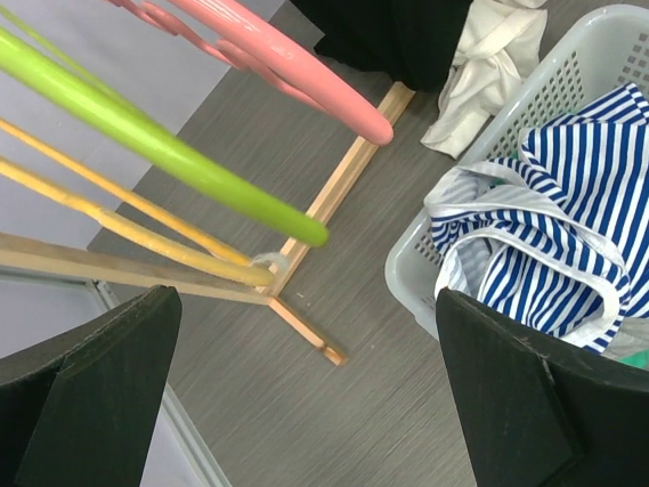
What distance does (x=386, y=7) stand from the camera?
1.304 feet

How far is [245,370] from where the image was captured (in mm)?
614

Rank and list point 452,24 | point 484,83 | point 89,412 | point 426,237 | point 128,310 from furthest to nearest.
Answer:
point 484,83, point 426,237, point 452,24, point 128,310, point 89,412

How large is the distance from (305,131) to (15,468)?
0.62 metres

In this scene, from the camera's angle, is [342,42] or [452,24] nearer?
[452,24]

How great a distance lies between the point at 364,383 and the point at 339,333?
0.224ft

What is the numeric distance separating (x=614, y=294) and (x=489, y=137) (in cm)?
19.6

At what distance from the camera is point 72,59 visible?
1.860ft

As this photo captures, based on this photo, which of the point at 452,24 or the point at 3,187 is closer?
the point at 452,24

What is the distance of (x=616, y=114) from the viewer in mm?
377

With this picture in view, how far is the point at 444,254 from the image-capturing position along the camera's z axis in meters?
0.40

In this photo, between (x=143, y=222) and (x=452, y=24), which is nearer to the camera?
(x=452, y=24)

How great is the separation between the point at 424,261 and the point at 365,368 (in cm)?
16.1

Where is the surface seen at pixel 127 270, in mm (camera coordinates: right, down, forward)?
(-168, 23, 377)

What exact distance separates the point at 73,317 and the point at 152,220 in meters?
0.21

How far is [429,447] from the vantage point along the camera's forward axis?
0.50m

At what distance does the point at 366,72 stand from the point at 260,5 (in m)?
0.22

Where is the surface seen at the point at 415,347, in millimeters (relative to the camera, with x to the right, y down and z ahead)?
(107, 122, 530)

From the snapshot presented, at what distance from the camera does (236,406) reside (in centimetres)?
60.9

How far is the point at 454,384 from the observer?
5.26 inches

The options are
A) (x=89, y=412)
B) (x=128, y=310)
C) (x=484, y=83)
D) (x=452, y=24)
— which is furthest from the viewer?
(x=484, y=83)

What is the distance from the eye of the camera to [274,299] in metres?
0.59

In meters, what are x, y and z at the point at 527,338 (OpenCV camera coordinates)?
(0.045, 0.021, 0.100)
